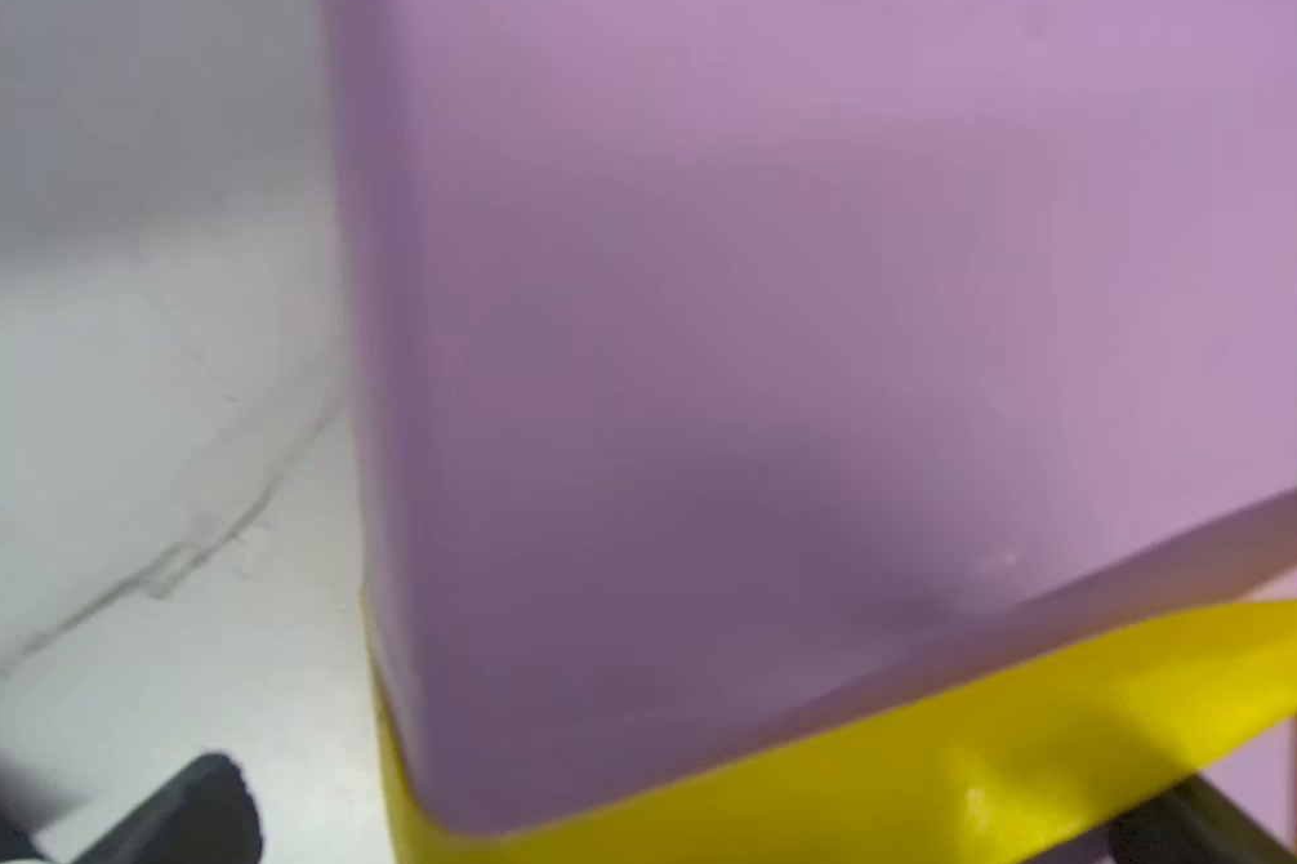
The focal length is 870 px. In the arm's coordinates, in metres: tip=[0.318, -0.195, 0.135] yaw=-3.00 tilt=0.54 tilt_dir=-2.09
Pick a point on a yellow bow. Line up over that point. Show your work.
Yellow bow: at (1073, 735)
Going straight down, the gripper lands at: (698, 805)
Error right in the image ≈ 0.025 m
Error up in the image ≈ 0.017 m
Image right, in the arm's axes = (cos(yaw), sin(yaw)) = (cos(-3.00), sin(-3.00)) = (-0.990, -0.141)
Image up, in the arm's axes = (-sin(yaw), cos(yaw)) = (0.141, -0.990)
Move = error right × image right + error up × image up = 0.025 × (-0.990, -0.141) + 0.017 × (0.141, -0.990) = (-0.022, -0.020) m
Target = tip + move = (0.318, -0.195) + (-0.022, -0.020) = (0.296, -0.215) m
Distance to move = √((-0.022)² + (-0.020)²) = 0.030 m
Lined up to begin with (within 0.02 m)? 0.030 ≥ 0.02, so no
